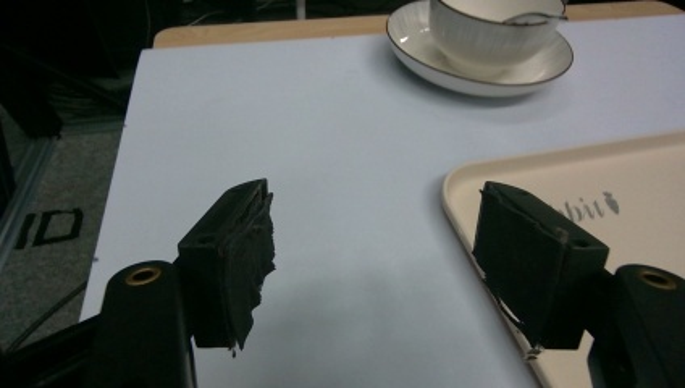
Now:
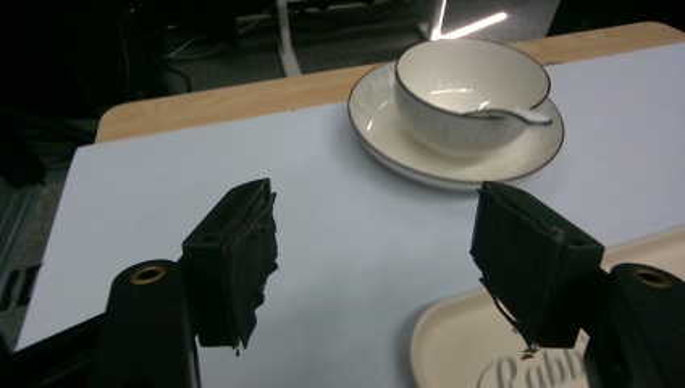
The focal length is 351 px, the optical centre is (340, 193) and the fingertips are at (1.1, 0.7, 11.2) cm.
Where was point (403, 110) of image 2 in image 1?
[436, 25]
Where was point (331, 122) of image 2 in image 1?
[368, 47]
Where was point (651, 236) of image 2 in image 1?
[650, 133]
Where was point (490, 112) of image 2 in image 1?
[518, 18]
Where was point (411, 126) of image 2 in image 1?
[442, 44]
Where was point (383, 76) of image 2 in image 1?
[415, 13]
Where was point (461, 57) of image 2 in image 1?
out of view
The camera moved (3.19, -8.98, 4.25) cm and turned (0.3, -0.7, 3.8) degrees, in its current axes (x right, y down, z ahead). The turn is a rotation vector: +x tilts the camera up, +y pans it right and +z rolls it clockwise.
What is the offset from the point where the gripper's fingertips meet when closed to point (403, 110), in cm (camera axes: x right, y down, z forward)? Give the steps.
Same point in image 1: (436, 25)
Lens distortion: small
With the camera's turn undone = (436, 25) rotated by (-0.3, 0.7, -3.8) degrees = (429, 21)
Parallax in y = 21 − 110 = -89 px
Pixels from centre = 21 − 193 = -172 px
Depth = (focal length × move down − pixels from centre × move ahead) ÷ parallax = (351 × (-8.98) − (-172) × 4.25) ÷ (-89) = (-3151.98 − (-731)) ÷ (-89) = -2420.98 ÷ (-89) = 27.2 cm
Right of the camera = (x − centre x) × depth ÷ focal length = (403 − 340) × 27.2 ÷ 351 = 4.9 cm
Down from the camera = (y − centre y) × depth ÷ focal length = (110 − 193) × 27.2 ÷ 351 = -6.4 cm
Offset = (right, down, depth) − fingertips = (4.9, -6.4, 27.2) − (1.1, 0.7, 11.2) = (3.8, -7.1, 16.0) cm
If I closed now, would that point be between the fingertips? no
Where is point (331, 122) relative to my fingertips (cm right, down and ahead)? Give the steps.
Same point in image 1: (368, 47)
Lens distortion: small
With the camera's turn undone = (368, 47) rotated by (-0.3, 0.7, -3.8) degrees = (363, 47)
Parallax in y = 47 − 122 = -75 px
Pixels from centre = 47 − 193 = -146 px
Depth = (focal length × move down − pixels from centre × move ahead) ÷ parallax = (351 × (-8.98) − (-146) × 4.25) ÷ (-75) = (-3151.98 − (-620.5)) ÷ (-75) = -2531.48 ÷ (-75) = 33.8 cm
Right of the camera = (x − centre x) × depth ÷ focal length = (331 − 340) × 33.8 ÷ 351 = -0.9 cm
Down from the camera = (y − centre y) × depth ÷ focal length = (122 − 193) × 33.8 ÷ 351 = -6.8 cm
Offset = (right, down, depth) − fingertips = (-0.9, -6.8, 33.8) − (1.1, 0.7, 11.2) = (-2.0, -7.5, 22.6) cm
If I closed now, would that point be between the fingertips? no
